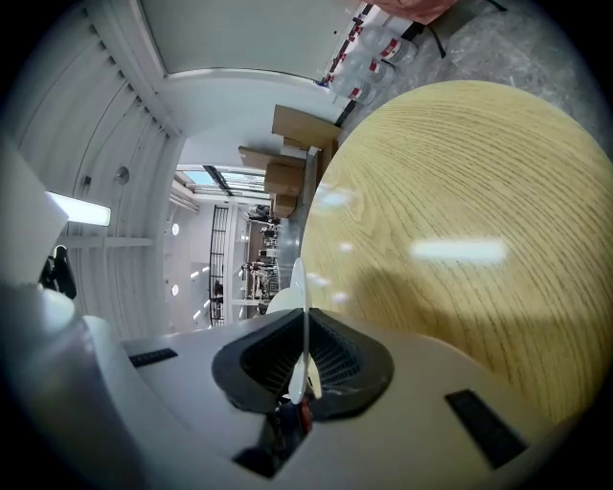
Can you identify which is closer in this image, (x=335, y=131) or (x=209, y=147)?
(x=335, y=131)

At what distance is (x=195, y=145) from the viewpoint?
2.073 meters

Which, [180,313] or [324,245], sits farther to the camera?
[180,313]

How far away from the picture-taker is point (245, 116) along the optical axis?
5.135 feet

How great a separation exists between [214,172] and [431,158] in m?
5.177

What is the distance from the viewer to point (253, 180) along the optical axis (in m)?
4.518

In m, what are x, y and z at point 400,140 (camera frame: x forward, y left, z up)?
(0.125, -0.105, 0.113)

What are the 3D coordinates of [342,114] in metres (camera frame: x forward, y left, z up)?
(1.482, -0.460, 1.630)

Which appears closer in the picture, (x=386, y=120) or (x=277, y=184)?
(x=386, y=120)

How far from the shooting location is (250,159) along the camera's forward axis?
2380mm

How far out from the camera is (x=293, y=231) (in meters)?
2.952

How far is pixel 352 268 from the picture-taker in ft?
0.668

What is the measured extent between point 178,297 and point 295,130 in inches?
293.37

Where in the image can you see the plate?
(301,282)

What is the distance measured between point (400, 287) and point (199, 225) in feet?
25.392

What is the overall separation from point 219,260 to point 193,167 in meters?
4.240

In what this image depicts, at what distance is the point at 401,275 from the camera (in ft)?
0.406

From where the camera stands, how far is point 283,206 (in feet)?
9.389
